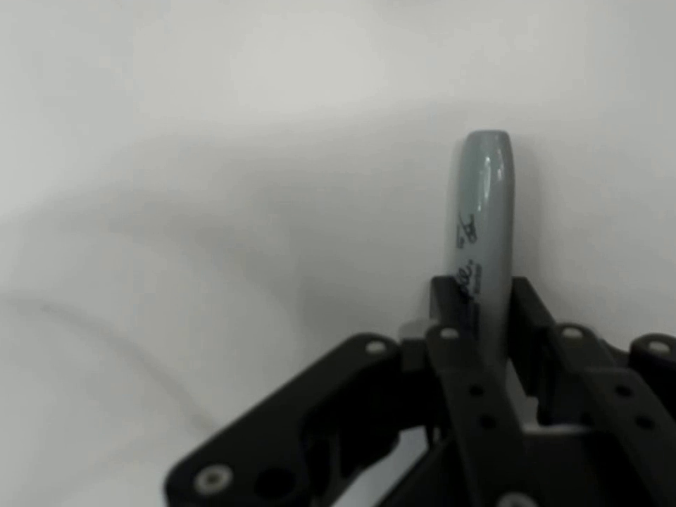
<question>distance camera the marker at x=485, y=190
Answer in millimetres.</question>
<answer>150 millimetres.</answer>
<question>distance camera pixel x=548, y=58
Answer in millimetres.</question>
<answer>157 millimetres.</answer>
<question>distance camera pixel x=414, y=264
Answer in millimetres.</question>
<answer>171 millimetres.</answer>
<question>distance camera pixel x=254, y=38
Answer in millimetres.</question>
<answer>158 millimetres.</answer>
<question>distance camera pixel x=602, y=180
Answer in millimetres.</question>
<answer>163 millimetres.</answer>
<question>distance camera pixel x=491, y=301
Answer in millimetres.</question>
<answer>152 millimetres.</answer>
